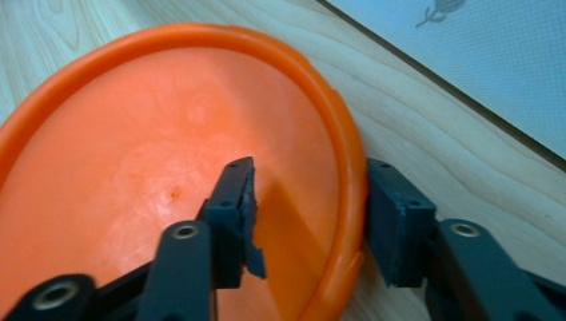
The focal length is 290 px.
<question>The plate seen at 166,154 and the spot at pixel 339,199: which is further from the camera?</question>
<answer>plate seen at 166,154</answer>
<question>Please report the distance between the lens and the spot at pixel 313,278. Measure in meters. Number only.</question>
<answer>0.085</answer>
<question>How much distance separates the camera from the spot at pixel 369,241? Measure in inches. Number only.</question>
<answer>3.4</answer>
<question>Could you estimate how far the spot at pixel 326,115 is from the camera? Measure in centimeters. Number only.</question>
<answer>10.4</answer>
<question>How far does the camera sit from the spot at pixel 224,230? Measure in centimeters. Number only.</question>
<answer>6.9</answer>
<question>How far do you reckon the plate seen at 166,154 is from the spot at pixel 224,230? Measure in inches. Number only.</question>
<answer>2.4</answer>
